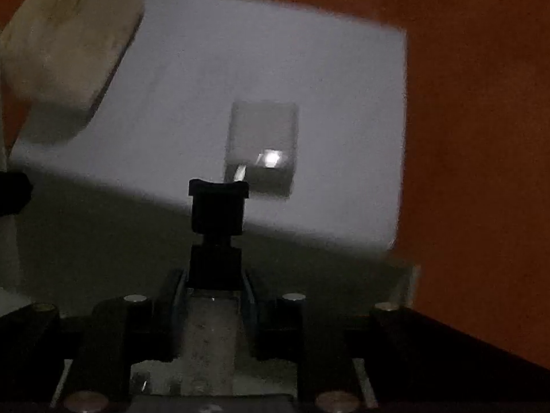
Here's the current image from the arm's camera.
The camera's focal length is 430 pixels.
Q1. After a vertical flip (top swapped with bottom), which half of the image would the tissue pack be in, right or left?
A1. Left.

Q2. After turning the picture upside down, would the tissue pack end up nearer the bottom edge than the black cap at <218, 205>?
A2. Yes.

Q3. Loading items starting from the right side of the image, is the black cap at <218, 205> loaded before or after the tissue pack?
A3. Before.

